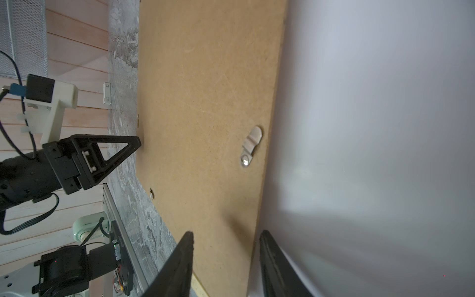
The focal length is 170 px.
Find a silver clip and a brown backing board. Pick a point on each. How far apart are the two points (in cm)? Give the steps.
Silver clip: pixel (253, 139), depth ~ 9.0 cm
Brown backing board: pixel (210, 46), depth ~ 11.2 cm
Offset in the image plane ~ 6.5 cm
Depth offset = 11.2 - 9.0 = 2.2 cm
Distance = sqrt(offset in the image plane**2 + depth offset**2) = sqrt(6.5**2 + 2.2**2) = 6.9 cm
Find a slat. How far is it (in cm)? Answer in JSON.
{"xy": [61, 26], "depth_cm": 48.7}
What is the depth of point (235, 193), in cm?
10.7
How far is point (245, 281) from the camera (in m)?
0.109
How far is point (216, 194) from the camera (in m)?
0.121
